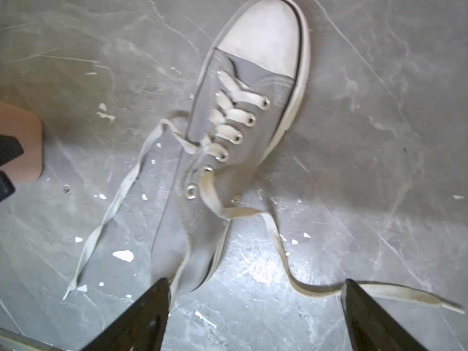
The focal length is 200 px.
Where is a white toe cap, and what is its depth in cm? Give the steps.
Position in the image: (260, 38)
Opposite edges: (237, 19), (299, 45)
Size in the image = sqrt((299 - 237)**2 + (45 - 19)**2) = 67 px
True size ~ 5.2 cm
Distance from the camera = focal length * true size / size in the image = 200 * 5.2 / 67 = 15.5 cm
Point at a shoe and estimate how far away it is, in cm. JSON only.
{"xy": [255, 71], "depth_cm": 15.0}
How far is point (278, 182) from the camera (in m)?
0.193
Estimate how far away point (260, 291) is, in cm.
19.9
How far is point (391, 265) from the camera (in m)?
0.178
